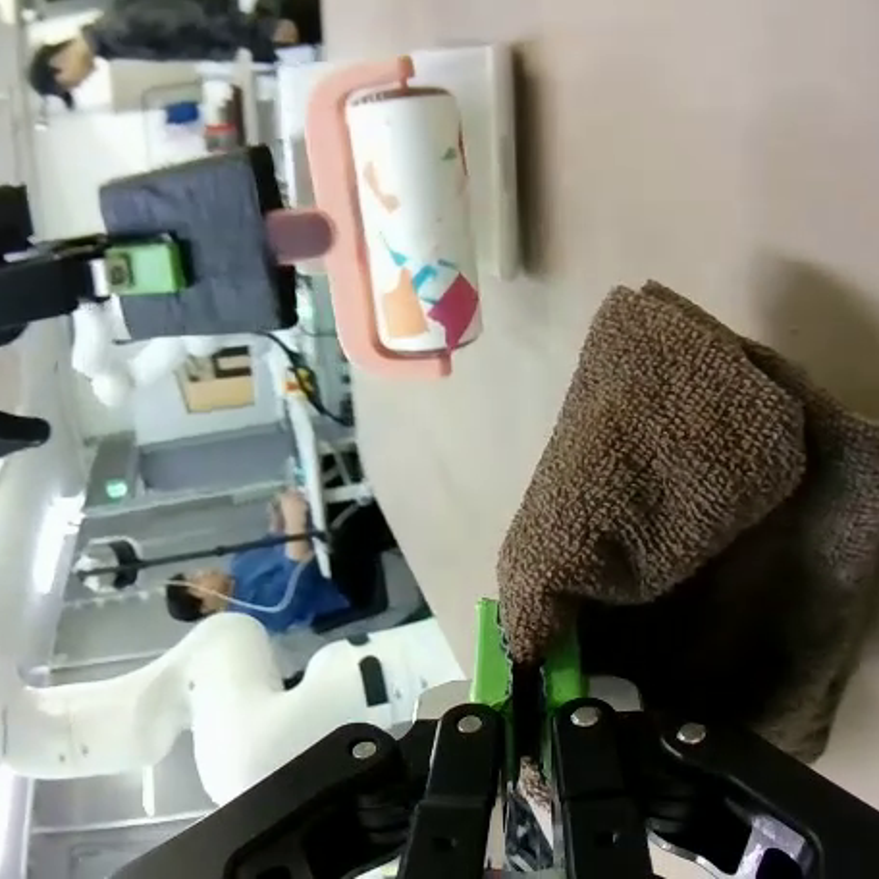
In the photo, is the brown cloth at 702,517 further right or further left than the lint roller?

Right

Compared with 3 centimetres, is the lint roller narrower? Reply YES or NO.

NO

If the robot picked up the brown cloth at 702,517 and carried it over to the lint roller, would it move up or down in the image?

Up

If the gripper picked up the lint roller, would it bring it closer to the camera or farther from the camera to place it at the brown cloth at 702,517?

Closer

